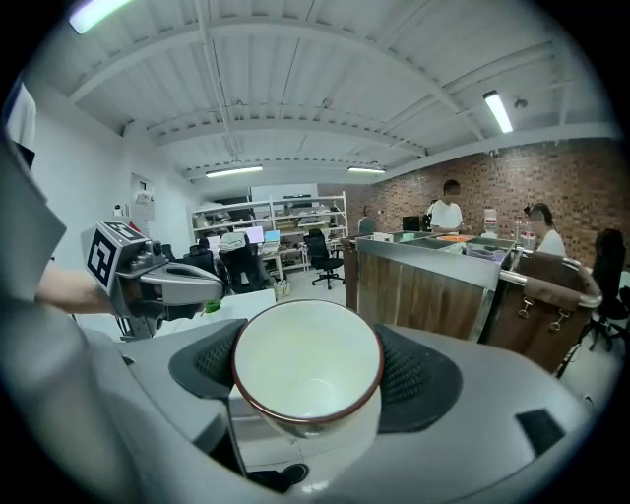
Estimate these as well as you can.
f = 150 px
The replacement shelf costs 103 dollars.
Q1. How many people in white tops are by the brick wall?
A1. Two people

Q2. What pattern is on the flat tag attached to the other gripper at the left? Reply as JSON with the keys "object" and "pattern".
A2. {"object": "tag", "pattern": "black and white square marker"}

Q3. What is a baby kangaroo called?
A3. A joey

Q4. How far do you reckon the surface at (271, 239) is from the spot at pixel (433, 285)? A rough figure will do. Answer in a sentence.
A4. The vector from the surface at (271, 239) to the spot at pixel (433, 285) has a length of 2.9 meters.

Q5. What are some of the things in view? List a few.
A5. Cup, gripper, office chairs, shelves, ceiling lights

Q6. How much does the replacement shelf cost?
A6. The replacement shelf costs 103 dollars.

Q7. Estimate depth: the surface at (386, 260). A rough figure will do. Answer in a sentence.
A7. From where the picture was taken, the surface at (386, 260) is about 0.7 meters away.

